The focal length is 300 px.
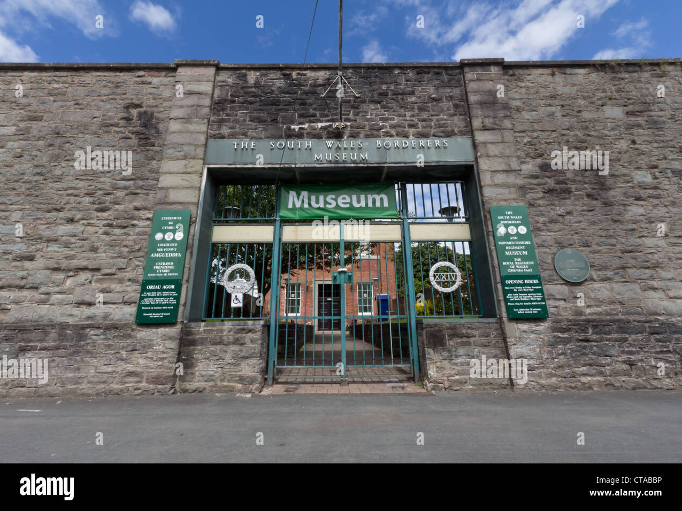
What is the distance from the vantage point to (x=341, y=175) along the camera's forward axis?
6671mm

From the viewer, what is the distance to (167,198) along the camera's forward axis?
6.00 meters

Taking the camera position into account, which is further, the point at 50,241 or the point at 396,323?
the point at 396,323

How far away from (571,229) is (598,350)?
7.46ft

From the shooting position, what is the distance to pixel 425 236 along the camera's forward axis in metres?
6.43

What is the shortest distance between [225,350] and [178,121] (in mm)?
4922

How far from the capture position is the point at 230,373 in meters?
5.21

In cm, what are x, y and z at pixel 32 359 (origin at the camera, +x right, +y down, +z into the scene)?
(-526, 178, 516)

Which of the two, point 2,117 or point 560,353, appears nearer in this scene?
point 560,353

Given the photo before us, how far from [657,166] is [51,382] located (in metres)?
12.3

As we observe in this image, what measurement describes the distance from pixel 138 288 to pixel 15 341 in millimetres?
2122

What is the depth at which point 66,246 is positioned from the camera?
19.0 ft

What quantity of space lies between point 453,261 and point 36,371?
25.6ft

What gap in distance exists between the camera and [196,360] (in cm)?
524

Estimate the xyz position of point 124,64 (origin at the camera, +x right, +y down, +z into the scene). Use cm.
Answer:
(-493, -437, 691)

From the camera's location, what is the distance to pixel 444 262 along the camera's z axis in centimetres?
625

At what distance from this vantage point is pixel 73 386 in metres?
5.06

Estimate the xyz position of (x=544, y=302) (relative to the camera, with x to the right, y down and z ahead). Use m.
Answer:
(3.69, 0.85, 5.51)

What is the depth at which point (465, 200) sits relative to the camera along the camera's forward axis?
6.72 m

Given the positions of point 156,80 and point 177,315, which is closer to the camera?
point 177,315
